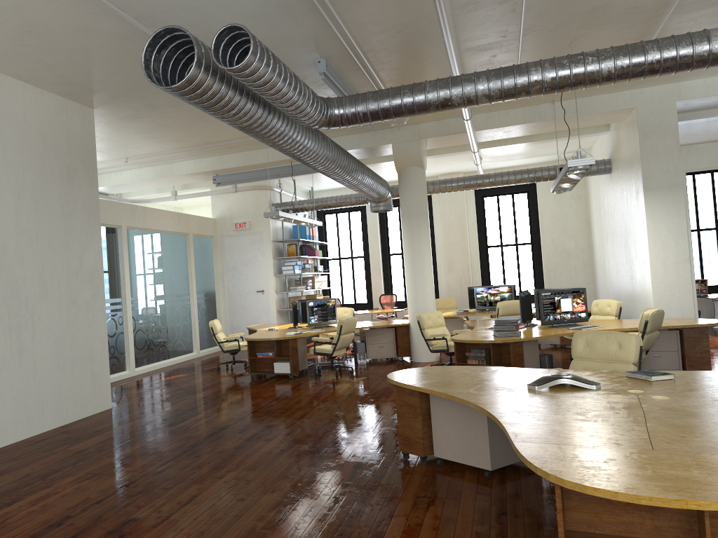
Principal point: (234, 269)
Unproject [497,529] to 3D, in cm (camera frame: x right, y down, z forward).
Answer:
(168, 167, 399)

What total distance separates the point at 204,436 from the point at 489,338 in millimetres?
4083

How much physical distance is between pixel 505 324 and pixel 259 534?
561 centimetres

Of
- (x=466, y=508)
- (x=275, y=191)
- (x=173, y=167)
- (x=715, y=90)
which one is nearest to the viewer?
(x=466, y=508)

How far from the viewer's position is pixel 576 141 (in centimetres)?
1412

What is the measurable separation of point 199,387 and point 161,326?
349cm

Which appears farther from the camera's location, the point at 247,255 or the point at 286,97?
the point at 247,255

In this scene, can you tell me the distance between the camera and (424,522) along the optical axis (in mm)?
4162

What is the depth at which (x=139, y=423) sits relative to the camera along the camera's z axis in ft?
26.0

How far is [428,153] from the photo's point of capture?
14.0m

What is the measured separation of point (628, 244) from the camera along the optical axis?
1157 cm

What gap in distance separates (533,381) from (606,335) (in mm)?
1292

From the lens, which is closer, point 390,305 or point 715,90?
point 715,90

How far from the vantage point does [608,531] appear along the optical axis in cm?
295

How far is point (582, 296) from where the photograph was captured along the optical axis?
30.5 feet

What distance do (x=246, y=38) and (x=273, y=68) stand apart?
34 cm

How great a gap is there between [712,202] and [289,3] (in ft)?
78.1

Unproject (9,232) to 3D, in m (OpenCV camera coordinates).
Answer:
(-2.71, -0.44, 7.48)

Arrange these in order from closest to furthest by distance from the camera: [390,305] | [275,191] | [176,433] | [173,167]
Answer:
[176,433] < [173,167] < [275,191] < [390,305]

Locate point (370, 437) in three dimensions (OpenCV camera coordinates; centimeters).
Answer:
(141, 176, 647)

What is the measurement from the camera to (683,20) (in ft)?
24.0

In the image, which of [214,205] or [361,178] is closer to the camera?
[361,178]

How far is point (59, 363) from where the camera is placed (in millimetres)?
8156
